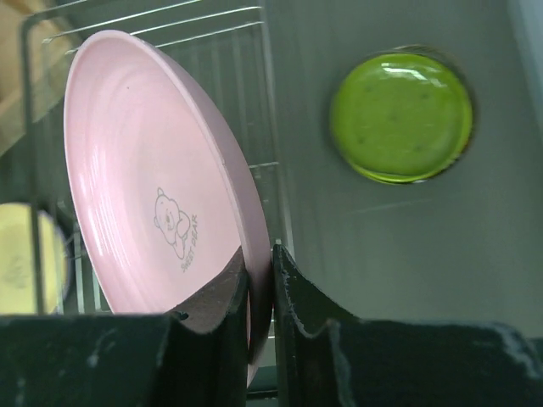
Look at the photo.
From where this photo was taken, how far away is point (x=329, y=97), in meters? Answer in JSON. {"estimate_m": 0.443}
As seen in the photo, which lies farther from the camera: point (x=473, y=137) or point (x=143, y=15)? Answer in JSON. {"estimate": "point (x=143, y=15)"}
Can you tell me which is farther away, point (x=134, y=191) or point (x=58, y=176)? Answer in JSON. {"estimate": "point (x=58, y=176)"}
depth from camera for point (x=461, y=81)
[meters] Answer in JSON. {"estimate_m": 0.372}
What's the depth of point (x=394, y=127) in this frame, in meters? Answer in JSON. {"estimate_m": 0.391}
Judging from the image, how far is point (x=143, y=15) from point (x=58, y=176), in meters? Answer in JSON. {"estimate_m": 0.280}
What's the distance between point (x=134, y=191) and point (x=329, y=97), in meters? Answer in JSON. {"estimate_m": 0.313}
